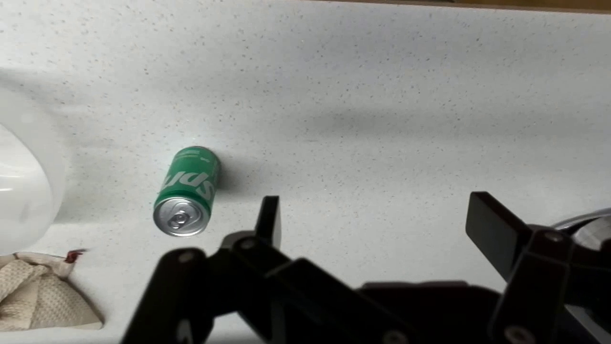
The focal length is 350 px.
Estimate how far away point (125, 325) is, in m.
0.590
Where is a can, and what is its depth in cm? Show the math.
Position in the image: (185, 198)
Endpoints: (163, 181), (213, 202)
Size in pixels = √((213 - 163)² + (202 - 181)²) = 54 px
True size ≈ 5.6 cm
Depth = focal length × true size / size in pixels = 350 × 5.6 / 54 = 36.3 cm
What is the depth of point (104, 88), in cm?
37.9
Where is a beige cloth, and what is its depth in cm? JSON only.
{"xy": [41, 301], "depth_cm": 47.8}
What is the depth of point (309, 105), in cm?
41.4
